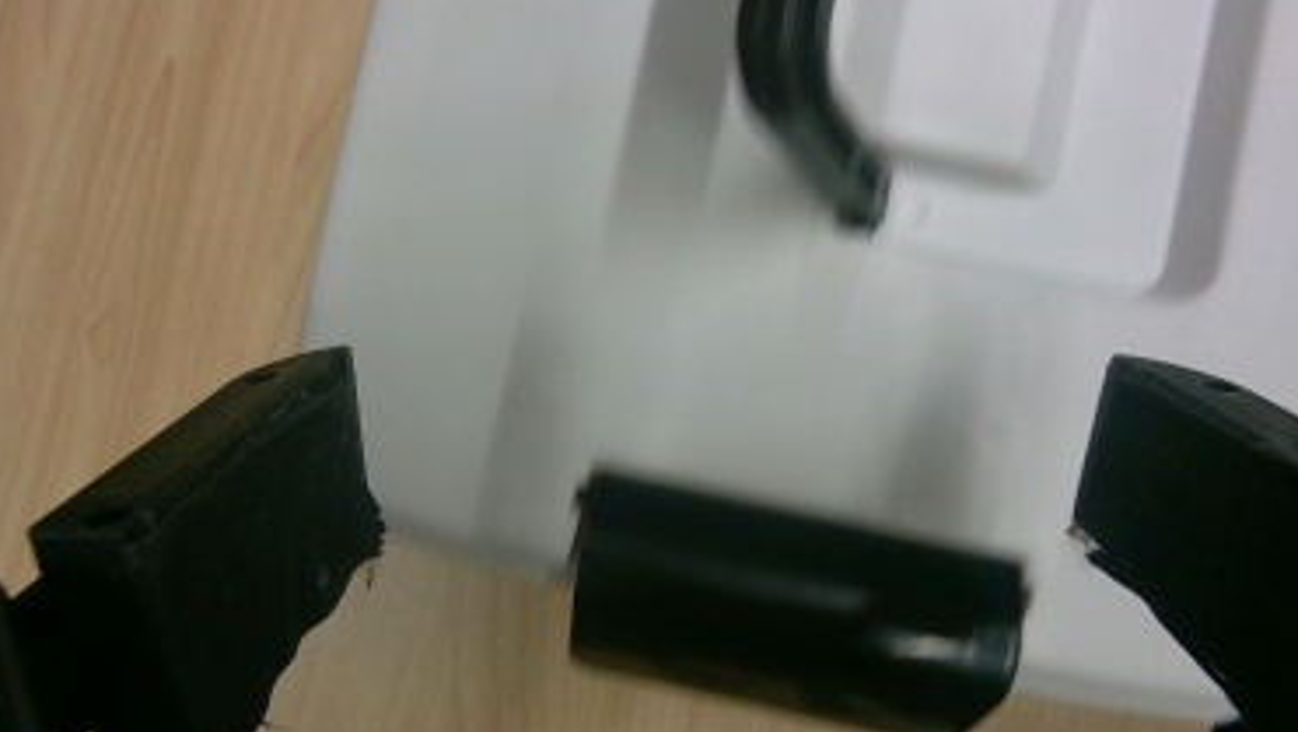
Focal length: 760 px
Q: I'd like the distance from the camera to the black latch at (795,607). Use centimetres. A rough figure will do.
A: 11
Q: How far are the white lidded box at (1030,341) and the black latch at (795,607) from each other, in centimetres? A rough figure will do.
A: 6
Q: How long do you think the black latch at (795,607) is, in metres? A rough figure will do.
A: 0.07
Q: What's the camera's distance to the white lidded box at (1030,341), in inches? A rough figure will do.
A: 5
